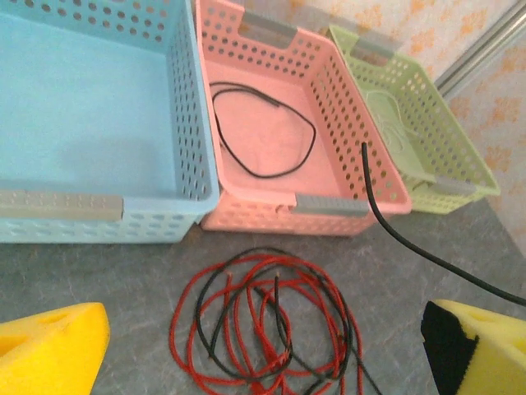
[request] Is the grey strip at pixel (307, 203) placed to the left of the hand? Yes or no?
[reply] no
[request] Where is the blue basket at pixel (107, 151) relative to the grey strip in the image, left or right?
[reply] left
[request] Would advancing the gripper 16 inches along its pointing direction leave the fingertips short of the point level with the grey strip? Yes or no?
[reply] no
